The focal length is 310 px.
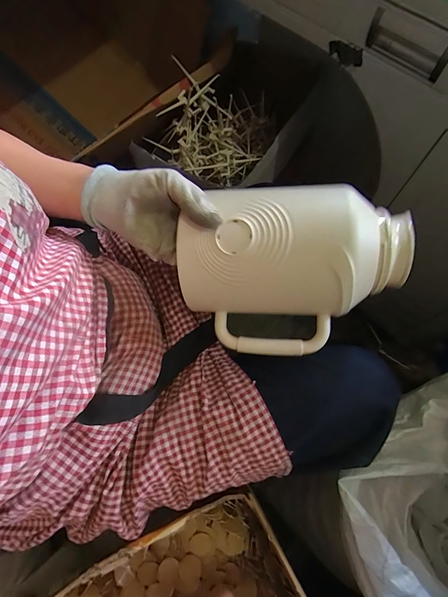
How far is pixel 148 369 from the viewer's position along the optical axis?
0.35 m

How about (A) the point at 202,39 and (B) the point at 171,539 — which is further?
(A) the point at 202,39

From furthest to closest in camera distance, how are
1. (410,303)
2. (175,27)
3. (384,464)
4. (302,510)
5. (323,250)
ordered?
(175,27) → (410,303) → (302,510) → (384,464) → (323,250)

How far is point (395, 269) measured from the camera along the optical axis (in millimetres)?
303

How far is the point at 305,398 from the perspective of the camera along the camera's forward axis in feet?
1.12

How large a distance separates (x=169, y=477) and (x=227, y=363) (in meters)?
0.15

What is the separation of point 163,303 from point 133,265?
7.1 centimetres

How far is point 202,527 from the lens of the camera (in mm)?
446

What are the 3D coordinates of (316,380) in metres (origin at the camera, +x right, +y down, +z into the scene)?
(0.103, 0.092, 0.342)

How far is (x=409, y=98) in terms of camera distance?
419 millimetres

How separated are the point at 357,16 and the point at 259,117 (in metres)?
0.35

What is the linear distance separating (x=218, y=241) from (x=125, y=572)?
0.47m

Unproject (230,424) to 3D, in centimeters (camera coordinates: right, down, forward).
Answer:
(0.7, 13.8, 33.5)

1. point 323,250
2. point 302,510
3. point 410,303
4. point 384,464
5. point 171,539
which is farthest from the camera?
point 410,303

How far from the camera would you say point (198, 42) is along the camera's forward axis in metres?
0.74

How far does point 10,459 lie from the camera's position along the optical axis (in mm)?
203

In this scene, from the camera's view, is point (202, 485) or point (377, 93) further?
point (377, 93)

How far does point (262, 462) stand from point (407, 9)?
1.802ft

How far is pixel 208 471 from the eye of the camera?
338 mm

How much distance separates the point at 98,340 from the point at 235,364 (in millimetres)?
177

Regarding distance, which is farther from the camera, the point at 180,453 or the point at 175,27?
the point at 175,27

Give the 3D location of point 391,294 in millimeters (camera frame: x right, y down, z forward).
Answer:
(375, -10, 685)

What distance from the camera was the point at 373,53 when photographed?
0.42m
